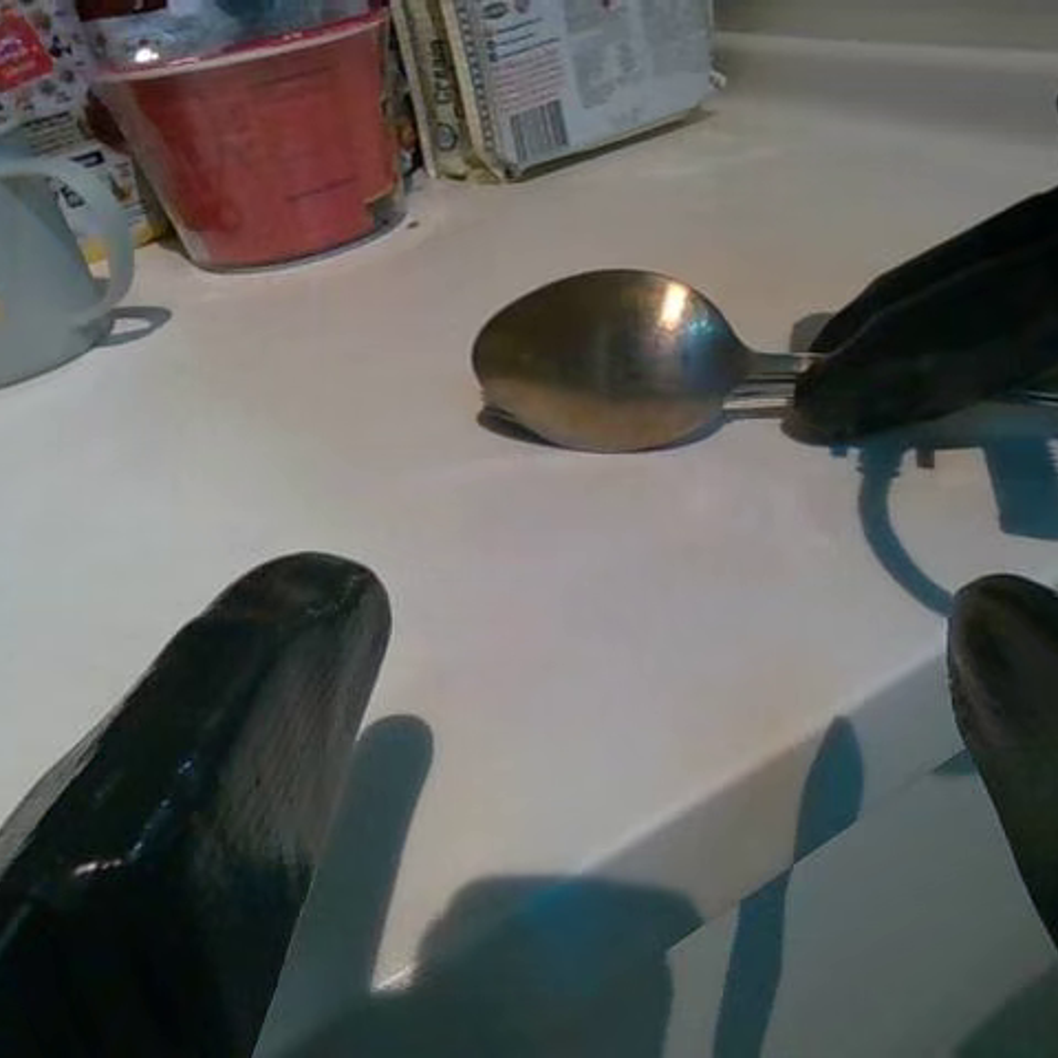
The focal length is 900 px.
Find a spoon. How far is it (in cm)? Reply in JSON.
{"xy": [605, 360], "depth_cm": 21.5}
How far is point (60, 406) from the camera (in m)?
0.301
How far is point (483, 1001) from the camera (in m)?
0.131
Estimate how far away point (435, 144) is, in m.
0.463
